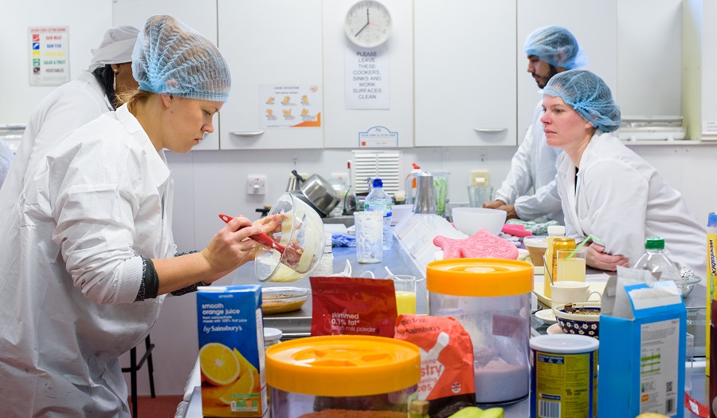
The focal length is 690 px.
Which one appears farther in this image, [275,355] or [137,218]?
[137,218]

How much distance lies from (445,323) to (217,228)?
345cm

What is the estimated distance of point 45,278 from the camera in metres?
1.62

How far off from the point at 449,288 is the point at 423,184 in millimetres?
2499

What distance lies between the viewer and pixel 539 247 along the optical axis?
7.33 feet

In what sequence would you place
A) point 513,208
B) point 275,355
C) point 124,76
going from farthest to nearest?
1. point 513,208
2. point 124,76
3. point 275,355

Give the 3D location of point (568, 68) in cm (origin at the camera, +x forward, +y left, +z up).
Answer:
(382, -115, 77)

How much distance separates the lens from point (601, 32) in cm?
421

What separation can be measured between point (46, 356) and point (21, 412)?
0.16 metres

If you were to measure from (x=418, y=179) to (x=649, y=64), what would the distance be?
1927 millimetres

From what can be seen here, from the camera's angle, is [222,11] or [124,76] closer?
[124,76]

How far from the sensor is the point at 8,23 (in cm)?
429

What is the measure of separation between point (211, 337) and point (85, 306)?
2.42 feet

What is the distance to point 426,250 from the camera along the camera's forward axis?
243cm

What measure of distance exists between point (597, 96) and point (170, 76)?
69.2 inches

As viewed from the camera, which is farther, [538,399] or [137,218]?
[137,218]

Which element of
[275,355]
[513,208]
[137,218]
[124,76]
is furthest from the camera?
[513,208]

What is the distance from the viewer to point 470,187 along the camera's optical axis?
14.1 ft

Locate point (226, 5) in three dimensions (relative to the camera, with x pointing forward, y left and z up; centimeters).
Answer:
(412, 78, 121)

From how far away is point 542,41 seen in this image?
3.73 metres

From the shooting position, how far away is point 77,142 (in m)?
1.55

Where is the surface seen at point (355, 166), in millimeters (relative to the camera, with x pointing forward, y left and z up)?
(4293, 17, 263)

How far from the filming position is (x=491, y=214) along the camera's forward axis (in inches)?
114
